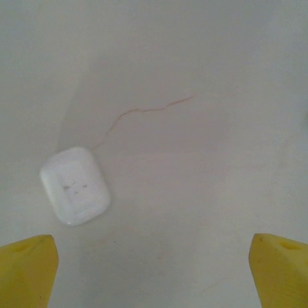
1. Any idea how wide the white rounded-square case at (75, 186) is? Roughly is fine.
About 4 cm
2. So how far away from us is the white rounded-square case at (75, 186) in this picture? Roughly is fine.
About 20 cm
